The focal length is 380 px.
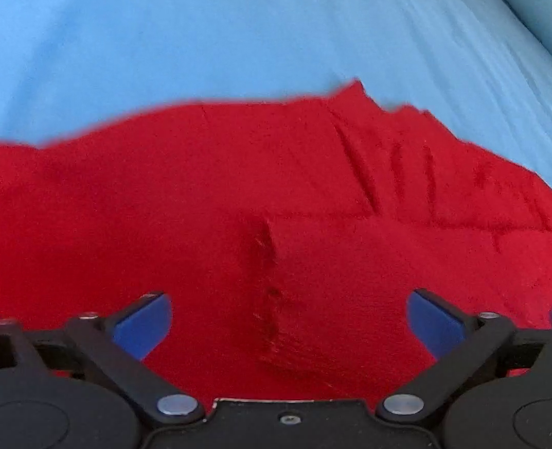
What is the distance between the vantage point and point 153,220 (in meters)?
0.188

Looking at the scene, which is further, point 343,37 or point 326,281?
point 343,37

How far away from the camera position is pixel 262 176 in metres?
0.224

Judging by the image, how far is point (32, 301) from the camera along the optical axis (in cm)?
14.7

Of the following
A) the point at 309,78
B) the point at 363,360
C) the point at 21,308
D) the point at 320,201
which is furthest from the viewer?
the point at 309,78

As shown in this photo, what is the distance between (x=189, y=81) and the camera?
0.810 feet

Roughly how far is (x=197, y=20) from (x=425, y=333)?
29.2 centimetres

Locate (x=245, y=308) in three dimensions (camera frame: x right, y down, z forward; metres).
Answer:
(-0.015, 0.041, 0.182)

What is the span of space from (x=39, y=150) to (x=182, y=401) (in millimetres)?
183

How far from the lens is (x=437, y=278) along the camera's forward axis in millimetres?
224

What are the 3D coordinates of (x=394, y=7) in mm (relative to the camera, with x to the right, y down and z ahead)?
(159, -295, 441)

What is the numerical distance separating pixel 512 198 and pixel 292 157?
21.3 centimetres

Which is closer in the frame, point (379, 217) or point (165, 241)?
point (165, 241)

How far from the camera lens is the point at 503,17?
2.099 feet

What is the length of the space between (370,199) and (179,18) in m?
0.215

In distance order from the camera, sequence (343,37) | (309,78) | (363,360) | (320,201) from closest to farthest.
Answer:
(363,360) → (320,201) → (309,78) → (343,37)

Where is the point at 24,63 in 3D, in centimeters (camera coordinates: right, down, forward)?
(-17.8, -11.0, 20.7)

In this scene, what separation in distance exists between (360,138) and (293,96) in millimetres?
58

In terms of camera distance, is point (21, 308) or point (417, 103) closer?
point (21, 308)

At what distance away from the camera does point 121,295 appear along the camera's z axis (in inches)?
6.49

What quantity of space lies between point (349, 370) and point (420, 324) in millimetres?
66

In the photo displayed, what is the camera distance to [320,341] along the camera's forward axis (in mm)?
184

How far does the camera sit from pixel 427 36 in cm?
42.5
